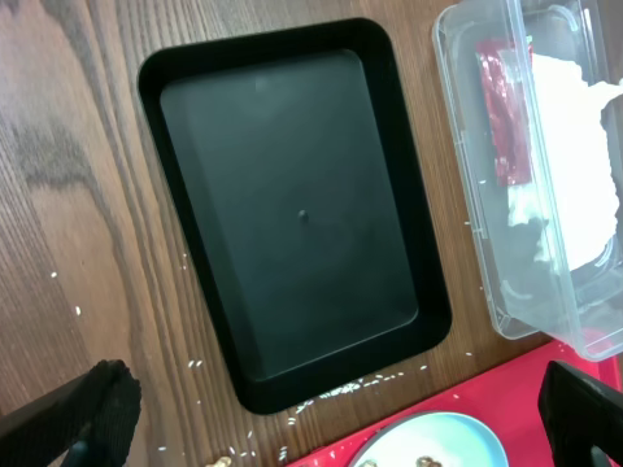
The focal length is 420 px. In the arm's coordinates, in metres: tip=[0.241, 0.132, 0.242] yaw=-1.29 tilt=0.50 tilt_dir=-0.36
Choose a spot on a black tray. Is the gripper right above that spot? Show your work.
Black tray: pixel (274, 105)
Spot straight below the gripper: (238, 257)
Gap right in the picture ≈ 0.029 m
Gap up in the picture ≈ 0.123 m
Picture right, in the arm's axes = (cos(yaw), sin(yaw)) = (cos(-1.29), sin(-1.29)) = (0.277, -0.961)
Picture up, in the arm's axes = (-sin(yaw), cos(yaw)) = (0.961, 0.277)
Move = gap right × picture right + gap up × picture up = 0.029 × (0.277, -0.961) + 0.123 × (0.961, 0.277) = (0.126, 0.006) m
New position = tip + move = (0.241, 0.132) + (0.126, 0.006) = (0.367, 0.138) m
Length of the move = √(0.126² + 0.006²) = 0.126 m
Lined up (within 0.02 m)? 0.126 ≥ 0.02, so no
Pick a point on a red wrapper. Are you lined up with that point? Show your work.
Red wrapper: pixel (501, 84)
Spot straight below the gripper: (238, 257)
Gap right in the picture ≈ 0.236 m
Gap up in the picture ≈ 0.156 m
Picture right, in the arm's axes = (cos(yaw), sin(yaw)) = (cos(-1.29), sin(-1.29)) = (0.277, -0.961)
Picture up, in the arm's axes = (-sin(yaw), cos(yaw)) = (0.961, 0.277)
Move = gap right × picture right + gap up × picture up = 0.236 × (0.277, -0.961) + 0.156 × (0.961, 0.277) = (0.215, -0.184) m
New position = tip + move = (0.241, 0.132) + (0.215, -0.184) = (0.456, -0.052) m
Length of the move = √(0.215² + (-0.184)²) = 0.283 m
Lined up (within 0.02 m)? 0.283 ≥ 0.02, so no
